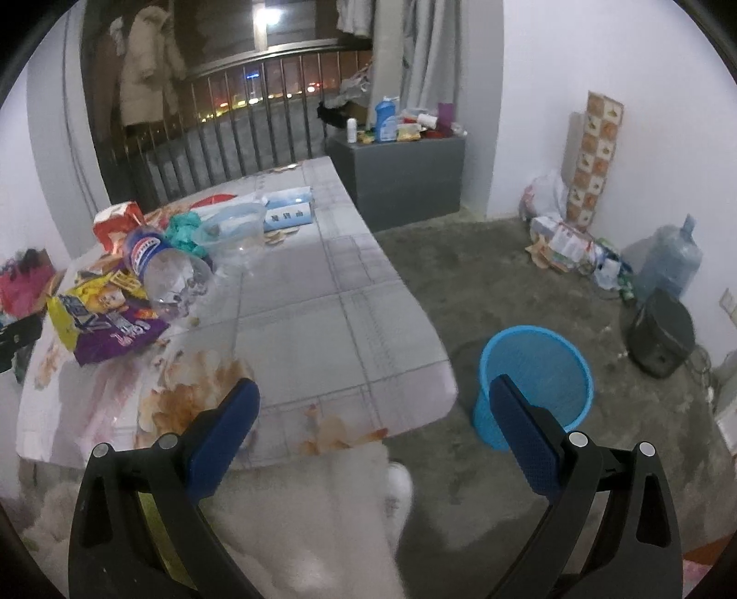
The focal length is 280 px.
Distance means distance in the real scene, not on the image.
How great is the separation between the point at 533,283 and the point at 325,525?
3.441 ft

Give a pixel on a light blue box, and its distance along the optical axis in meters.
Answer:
(290, 210), 0.361 meters

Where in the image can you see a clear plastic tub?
(231,231)

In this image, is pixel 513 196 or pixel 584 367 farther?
pixel 513 196

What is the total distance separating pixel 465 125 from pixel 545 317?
993 millimetres

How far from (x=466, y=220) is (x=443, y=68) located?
2.747ft

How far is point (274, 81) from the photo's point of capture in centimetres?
161.9

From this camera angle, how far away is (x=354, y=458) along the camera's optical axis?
236mm

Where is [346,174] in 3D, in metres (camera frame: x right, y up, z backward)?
(-0.126, 0.539, -1.091)

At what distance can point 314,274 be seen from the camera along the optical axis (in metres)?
0.298

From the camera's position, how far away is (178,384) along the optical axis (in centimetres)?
19.6

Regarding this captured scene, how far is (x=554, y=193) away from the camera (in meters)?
1.140

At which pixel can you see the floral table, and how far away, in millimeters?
(332, 323), 244 millimeters

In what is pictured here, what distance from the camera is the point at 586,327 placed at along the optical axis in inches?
31.79

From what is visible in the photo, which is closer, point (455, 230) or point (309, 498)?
point (309, 498)

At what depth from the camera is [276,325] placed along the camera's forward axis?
24.4 centimetres

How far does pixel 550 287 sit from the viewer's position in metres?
0.951

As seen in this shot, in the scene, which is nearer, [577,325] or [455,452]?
[455,452]

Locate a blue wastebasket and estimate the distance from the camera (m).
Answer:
(535, 378), 0.605 m

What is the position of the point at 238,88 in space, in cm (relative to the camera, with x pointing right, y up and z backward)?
(-108.7, 170.2, -155.2)

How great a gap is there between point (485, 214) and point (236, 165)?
200.6 centimetres
